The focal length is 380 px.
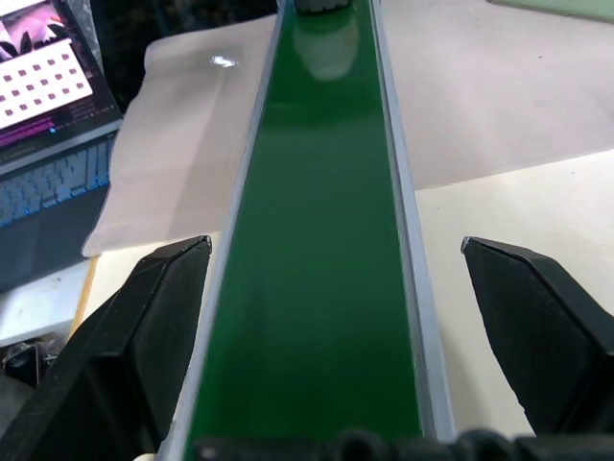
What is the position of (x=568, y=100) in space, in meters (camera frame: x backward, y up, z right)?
(-0.304, 0.107, 0.213)

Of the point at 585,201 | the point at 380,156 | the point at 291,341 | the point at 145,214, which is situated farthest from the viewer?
the point at 145,214

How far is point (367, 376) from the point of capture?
0.11 metres

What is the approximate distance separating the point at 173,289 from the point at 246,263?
0.07 meters

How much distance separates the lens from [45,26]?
1.669 ft

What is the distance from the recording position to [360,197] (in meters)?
0.16

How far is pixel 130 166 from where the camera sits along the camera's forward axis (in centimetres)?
34.6

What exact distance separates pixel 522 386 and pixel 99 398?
0.08 metres

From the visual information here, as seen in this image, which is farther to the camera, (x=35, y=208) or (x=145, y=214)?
(x=35, y=208)

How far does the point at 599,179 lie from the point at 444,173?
3.84 inches

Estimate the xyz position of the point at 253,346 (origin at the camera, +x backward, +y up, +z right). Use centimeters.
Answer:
(-11.5, -3.5, -1.6)

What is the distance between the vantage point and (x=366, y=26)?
28.2 centimetres

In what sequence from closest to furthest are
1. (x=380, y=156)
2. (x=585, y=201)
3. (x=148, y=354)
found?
(x=148, y=354) < (x=380, y=156) < (x=585, y=201)

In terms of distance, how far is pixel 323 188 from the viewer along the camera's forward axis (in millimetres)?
168

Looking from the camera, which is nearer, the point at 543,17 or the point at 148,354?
the point at 148,354

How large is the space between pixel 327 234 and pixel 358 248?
1.4 centimetres

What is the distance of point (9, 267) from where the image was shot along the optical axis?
15.74 inches

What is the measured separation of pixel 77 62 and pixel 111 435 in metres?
0.60

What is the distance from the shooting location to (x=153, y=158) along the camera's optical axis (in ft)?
1.14

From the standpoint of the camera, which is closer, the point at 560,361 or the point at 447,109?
the point at 560,361

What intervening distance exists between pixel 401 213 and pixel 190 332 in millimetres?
101

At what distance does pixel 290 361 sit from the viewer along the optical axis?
0.11 metres

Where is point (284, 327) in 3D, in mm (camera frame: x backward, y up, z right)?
(-120, -30, -7)
